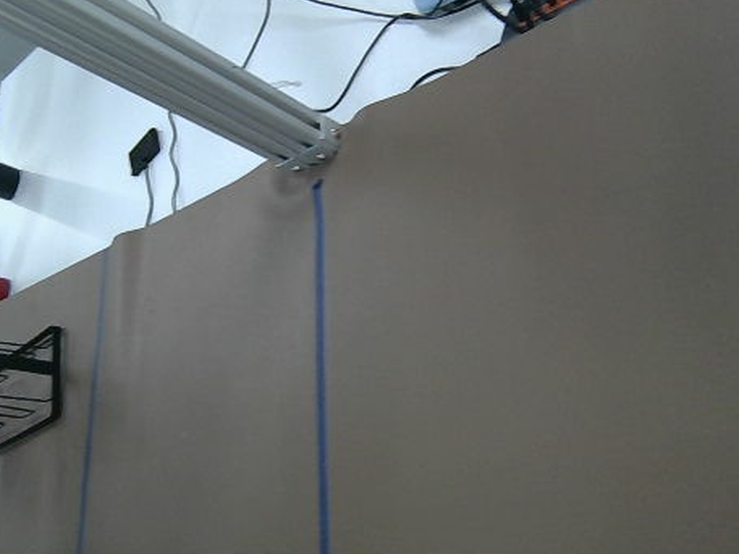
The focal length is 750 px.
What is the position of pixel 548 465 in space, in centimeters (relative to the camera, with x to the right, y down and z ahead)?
(12.5, 13.2, 52.4)

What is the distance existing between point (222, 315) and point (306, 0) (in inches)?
17.12

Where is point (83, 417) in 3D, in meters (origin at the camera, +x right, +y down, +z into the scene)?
(-0.356, 0.175, 0.903)

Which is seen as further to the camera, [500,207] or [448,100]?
[448,100]

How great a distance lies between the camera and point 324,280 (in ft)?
2.35

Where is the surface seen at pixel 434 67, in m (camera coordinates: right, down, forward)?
(0.065, -0.212, 0.771)

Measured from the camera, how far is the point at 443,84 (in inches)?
27.31

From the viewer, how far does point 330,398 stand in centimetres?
67.5

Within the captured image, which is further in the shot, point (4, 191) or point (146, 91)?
point (4, 191)

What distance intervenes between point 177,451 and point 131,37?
428 mm

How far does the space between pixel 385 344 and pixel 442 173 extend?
15.8 centimetres

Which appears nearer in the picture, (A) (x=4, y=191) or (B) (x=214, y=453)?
(B) (x=214, y=453)

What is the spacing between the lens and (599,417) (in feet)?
1.66

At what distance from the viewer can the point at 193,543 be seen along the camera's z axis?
2.382ft

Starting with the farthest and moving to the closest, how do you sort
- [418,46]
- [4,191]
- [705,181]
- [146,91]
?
1. [4,191]
2. [418,46]
3. [146,91]
4. [705,181]

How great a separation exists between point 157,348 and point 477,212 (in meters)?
0.41

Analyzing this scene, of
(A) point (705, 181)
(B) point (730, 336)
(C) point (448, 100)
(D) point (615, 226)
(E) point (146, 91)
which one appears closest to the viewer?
(B) point (730, 336)

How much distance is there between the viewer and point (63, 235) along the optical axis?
50.04 inches

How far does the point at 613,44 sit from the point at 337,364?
0.34 m

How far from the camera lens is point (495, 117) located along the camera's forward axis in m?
0.64

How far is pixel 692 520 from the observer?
0.44 m

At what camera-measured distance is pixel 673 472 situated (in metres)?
0.46

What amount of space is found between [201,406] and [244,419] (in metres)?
0.07
